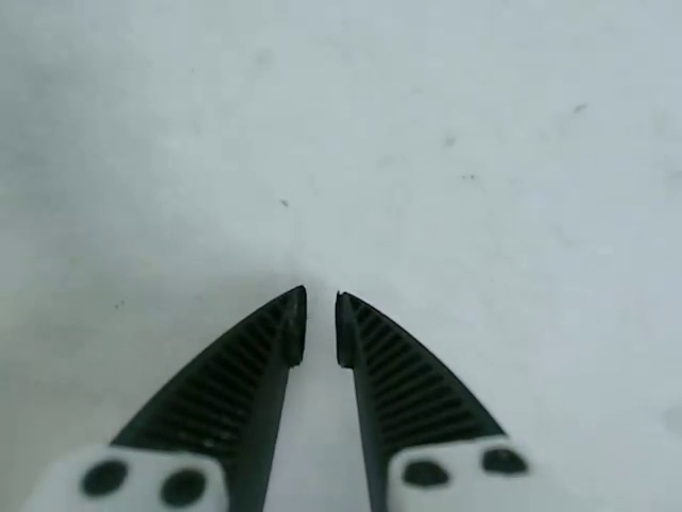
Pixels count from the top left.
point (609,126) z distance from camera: 5 inches
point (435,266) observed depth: 6 inches
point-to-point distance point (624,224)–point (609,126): 1 inch
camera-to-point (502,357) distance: 6 inches
